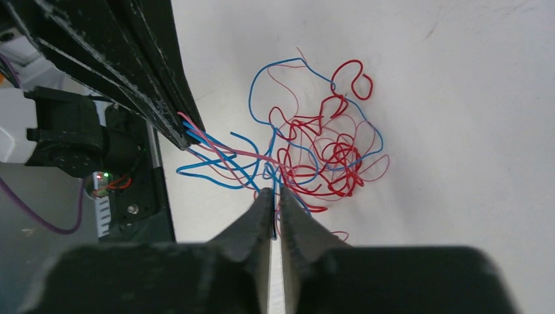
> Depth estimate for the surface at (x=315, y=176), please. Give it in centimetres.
34 centimeters
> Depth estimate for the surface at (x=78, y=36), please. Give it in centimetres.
10 centimeters
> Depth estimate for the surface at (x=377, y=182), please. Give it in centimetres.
31 centimeters
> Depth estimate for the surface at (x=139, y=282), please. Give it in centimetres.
3 centimeters
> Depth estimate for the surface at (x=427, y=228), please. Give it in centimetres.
29 centimeters
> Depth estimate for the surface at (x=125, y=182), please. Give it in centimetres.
42 centimeters
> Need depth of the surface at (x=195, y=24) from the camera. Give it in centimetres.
45 centimeters
